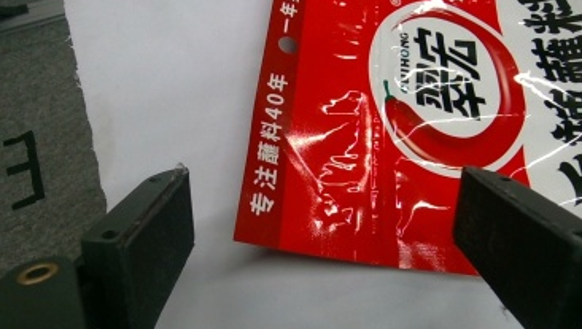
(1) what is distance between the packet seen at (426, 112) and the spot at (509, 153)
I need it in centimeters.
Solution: about 3.4 centimeters
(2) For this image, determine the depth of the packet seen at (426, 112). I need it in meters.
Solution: about 0.135 meters
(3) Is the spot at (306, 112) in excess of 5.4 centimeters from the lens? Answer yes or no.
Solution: yes
